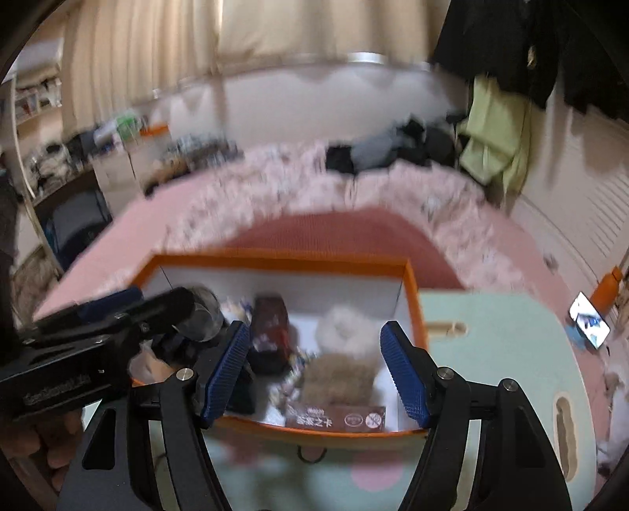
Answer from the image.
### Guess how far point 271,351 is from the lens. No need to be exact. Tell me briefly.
Somewhere near 153 mm.

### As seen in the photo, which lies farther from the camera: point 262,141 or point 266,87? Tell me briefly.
Point 262,141, by depth.

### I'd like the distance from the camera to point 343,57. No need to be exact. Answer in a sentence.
I'd say 902 mm.

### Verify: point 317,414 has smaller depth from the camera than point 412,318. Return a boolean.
True

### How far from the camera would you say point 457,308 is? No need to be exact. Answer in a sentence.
It's 217 mm away.

